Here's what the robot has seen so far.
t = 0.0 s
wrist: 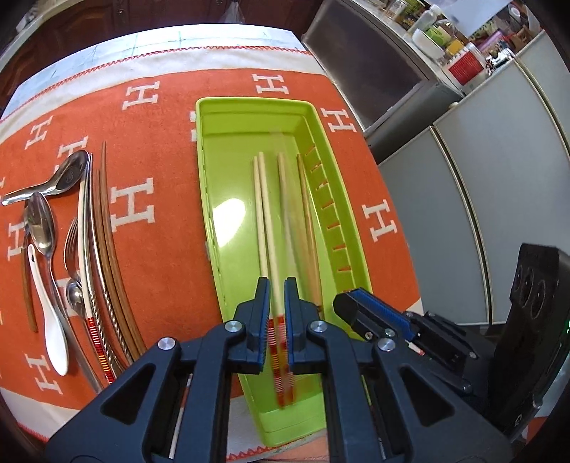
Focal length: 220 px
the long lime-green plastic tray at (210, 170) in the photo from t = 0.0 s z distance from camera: 198 millimetres.
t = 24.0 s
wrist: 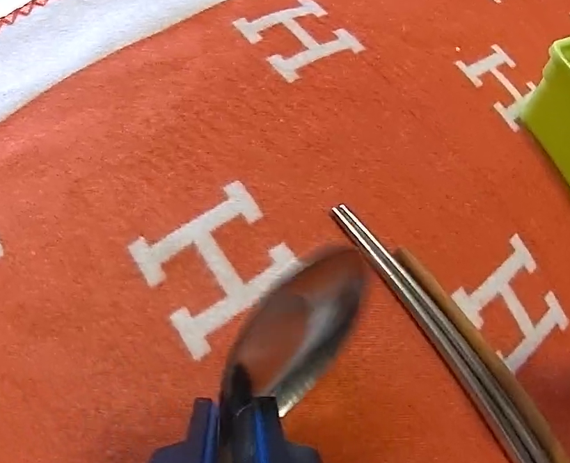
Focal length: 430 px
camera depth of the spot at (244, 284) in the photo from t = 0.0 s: 179 millimetres.
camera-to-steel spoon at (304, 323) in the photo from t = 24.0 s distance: 128 millimetres.
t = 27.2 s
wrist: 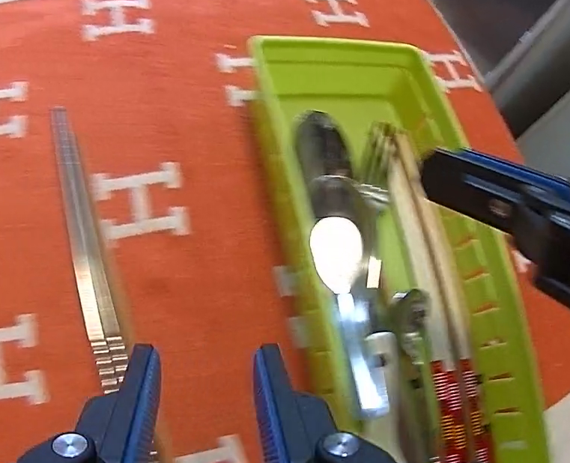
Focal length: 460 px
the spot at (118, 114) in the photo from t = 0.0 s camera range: 183 millimetres.
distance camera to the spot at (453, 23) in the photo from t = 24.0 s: 208 millimetres.
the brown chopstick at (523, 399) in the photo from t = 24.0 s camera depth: 134 millimetres.
